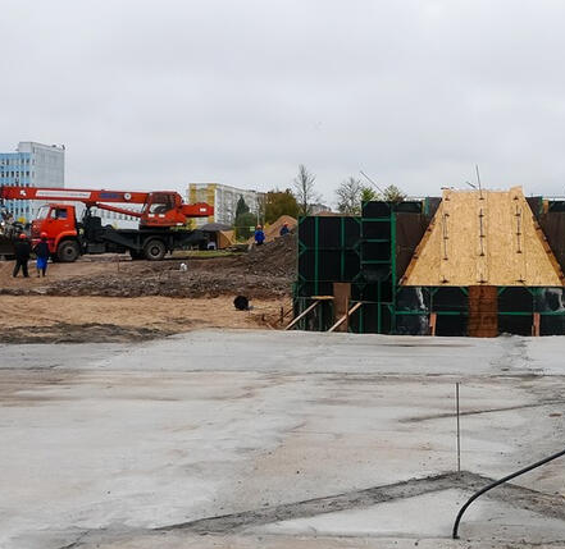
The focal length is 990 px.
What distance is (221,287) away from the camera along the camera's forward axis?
99.7ft

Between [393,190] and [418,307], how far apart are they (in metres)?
41.3

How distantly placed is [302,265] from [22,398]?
38.3 ft

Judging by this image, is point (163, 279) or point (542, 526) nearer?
point (542, 526)

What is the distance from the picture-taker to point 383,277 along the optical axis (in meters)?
20.8

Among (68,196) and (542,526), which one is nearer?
(542,526)

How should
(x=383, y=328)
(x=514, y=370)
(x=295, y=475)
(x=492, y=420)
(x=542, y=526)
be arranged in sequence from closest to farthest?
(x=542, y=526), (x=295, y=475), (x=492, y=420), (x=514, y=370), (x=383, y=328)

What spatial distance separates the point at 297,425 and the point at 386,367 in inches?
158

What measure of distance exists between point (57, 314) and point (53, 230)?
18178mm

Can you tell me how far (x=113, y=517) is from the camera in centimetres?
587

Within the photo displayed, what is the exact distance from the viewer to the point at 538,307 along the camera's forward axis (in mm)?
18680

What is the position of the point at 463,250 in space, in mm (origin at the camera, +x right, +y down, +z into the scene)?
(3837, -514, 20911)

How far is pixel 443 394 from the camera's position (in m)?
10.3

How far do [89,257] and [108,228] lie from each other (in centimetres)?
297

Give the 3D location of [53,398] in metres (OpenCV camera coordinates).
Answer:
(-2.31, 1.25, 10.30)

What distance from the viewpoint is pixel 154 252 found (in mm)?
42400

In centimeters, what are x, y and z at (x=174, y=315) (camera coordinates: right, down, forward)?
(-235, 89, 2208)

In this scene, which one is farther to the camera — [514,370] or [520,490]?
[514,370]

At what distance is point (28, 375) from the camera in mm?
12052

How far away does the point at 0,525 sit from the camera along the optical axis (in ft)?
18.9

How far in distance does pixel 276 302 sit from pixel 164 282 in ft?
18.1

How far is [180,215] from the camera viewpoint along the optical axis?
43.4 m

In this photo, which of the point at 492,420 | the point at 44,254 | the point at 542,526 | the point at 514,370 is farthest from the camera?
the point at 44,254
